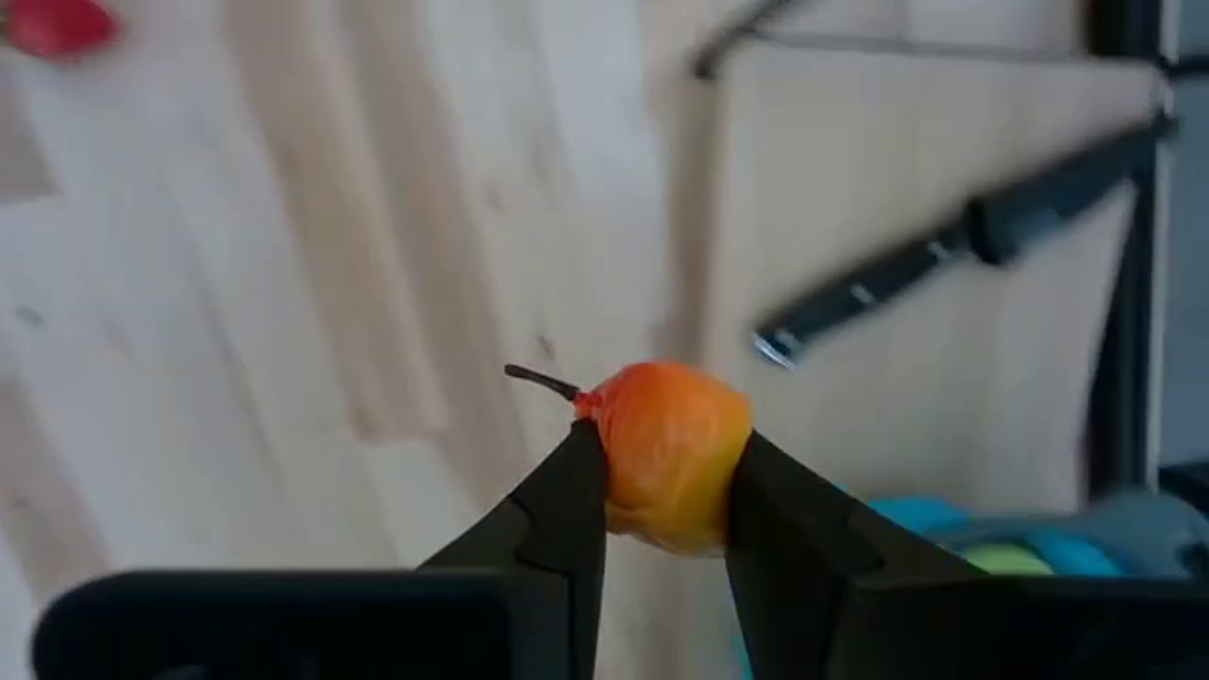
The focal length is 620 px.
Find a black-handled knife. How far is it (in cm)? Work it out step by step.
Pixel: (945, 246)
Opposite edges: (754, 344), (1152, 152)
Size in pixels = sqrt((1152 - 754)^2 + (344 - 152)^2) = 442 px
Actual size: about 19.7 cm
Distance = focal length * actual size / size in pixels = 620 * 19.7 / 442 = 27.6 cm
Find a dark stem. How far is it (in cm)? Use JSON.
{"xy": [541, 380], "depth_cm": 31.4}
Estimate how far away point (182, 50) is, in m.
0.260
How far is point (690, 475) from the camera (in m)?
0.091
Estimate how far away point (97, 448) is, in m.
0.294
